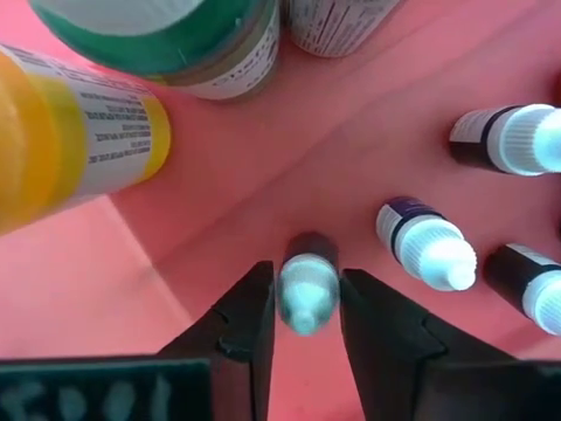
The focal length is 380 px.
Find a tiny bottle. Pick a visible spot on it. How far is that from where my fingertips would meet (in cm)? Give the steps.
Where the fingertips would meet: pixel (311, 280), depth ≈ 11.0 cm
Tiny bottle: pixel (534, 139), depth ≈ 8.6 cm
Forward = object depth - fingertip depth = 8.6 - 11.0 = -2.4 cm
Right of the fingertips ≈ 4.9 cm
Down from the fingertips ≈ -3.6 cm
Total distance = sqrt(forward^2 + right^2 + down^2) = sqrt((-2.4)^2 + 4.9^2 + (-3.6)^2) = 6.5 cm
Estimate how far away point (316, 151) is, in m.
0.13
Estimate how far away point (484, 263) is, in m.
0.14
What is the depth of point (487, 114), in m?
0.11
